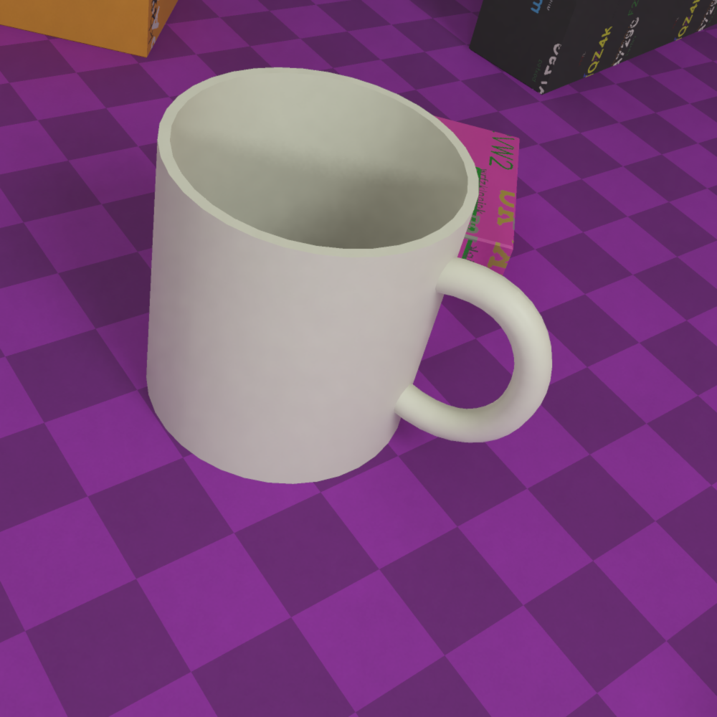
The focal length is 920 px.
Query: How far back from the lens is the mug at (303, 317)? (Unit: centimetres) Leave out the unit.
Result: 22.3
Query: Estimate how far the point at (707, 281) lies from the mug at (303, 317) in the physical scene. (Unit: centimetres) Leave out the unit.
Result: 22.9
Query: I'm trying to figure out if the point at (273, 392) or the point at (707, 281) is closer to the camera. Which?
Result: point at (273, 392)
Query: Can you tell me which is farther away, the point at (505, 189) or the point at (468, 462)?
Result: point at (505, 189)
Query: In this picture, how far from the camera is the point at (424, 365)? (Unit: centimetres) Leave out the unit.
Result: 31.8
